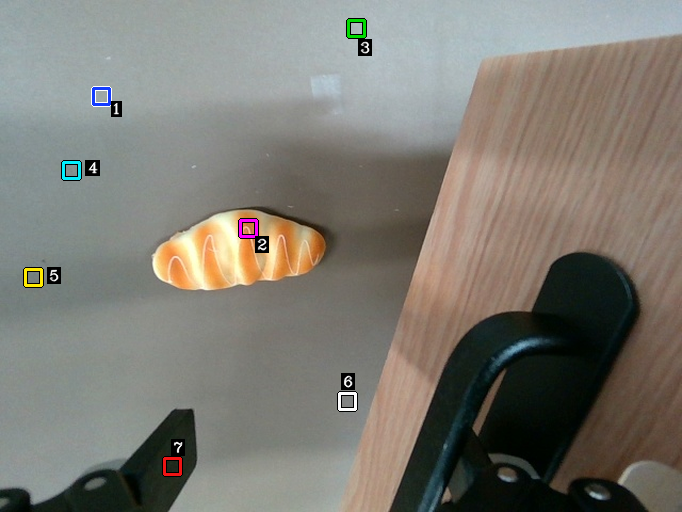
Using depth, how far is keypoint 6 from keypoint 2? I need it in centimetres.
About 23.1 cm, straight-line.

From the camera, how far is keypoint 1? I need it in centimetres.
About 28.5 cm from the camera.

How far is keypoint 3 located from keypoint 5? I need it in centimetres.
Roughly 31.3 cm in a straight line.

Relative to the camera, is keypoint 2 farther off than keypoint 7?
yes

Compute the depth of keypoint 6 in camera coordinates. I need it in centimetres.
Keypoint 6 sits about 44.5 cm away.

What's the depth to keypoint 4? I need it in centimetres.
It's 29.7 cm away.

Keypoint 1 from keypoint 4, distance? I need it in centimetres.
Estimated: 5.7 cm.

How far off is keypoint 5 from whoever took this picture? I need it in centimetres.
About 31.7 cm.

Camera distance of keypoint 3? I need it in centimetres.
31.1 cm.

